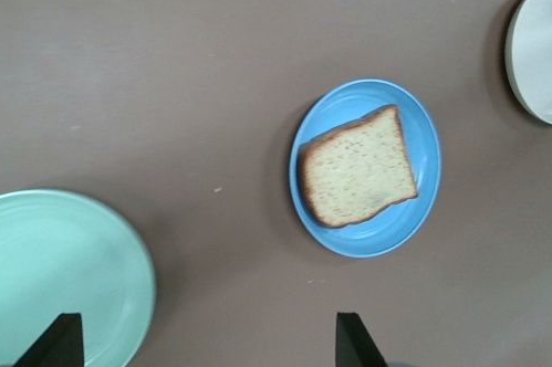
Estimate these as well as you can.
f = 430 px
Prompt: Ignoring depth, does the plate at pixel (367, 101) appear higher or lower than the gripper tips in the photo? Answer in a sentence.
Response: In the photo, the plate at pixel (367, 101) appears higher than the gripper tips.

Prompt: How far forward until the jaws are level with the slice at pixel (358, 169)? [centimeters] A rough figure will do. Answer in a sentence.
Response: The approach-axis offset between the TCP and the slice at pixel (358, 169) is 31 centimeters.

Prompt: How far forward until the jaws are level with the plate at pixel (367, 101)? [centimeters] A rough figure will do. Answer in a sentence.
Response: The approach-axis offset between the TCP and the plate at pixel (367, 101) is 33 centimeters.

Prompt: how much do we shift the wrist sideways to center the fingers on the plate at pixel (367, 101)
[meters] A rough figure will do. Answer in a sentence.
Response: The lateral move that lines the hand up with the plate at pixel (367, 101) is 0.16 meters to the right.

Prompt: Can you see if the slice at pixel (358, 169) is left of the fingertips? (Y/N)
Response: N.

